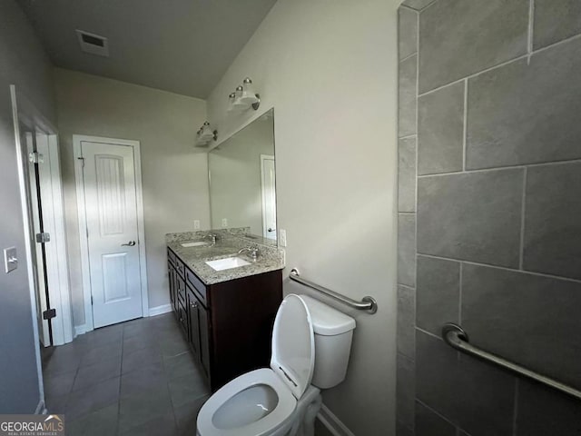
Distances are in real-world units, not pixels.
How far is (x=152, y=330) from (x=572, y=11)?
346cm

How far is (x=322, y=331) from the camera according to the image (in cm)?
116

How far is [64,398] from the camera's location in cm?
171

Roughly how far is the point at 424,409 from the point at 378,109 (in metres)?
1.25

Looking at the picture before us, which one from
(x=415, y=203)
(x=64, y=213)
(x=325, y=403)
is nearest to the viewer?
(x=415, y=203)

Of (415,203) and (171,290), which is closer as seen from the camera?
(415,203)

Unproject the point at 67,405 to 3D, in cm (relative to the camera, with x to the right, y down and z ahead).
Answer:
(-153, 129, 165)

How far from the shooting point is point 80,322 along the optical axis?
2574 millimetres

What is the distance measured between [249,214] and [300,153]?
106 centimetres

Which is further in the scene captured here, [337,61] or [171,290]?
[171,290]

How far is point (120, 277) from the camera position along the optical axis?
9.10 feet

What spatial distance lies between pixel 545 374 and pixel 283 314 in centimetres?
104

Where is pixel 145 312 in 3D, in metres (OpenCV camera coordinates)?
(-1.76, 1.15, 2.91)

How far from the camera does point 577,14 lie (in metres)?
0.56

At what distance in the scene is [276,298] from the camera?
5.90 feet

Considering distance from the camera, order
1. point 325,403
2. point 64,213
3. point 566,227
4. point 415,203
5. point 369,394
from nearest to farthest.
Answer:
point 566,227 → point 415,203 → point 369,394 → point 325,403 → point 64,213

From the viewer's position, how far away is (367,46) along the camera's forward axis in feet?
3.60

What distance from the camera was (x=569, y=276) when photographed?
60 centimetres

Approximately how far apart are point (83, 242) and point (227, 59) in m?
2.42

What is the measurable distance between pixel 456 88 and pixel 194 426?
7.16 feet

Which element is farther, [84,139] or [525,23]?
[84,139]

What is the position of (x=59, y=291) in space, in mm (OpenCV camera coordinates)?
(-2263, 716, 2348)

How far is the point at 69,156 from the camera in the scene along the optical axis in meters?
2.48
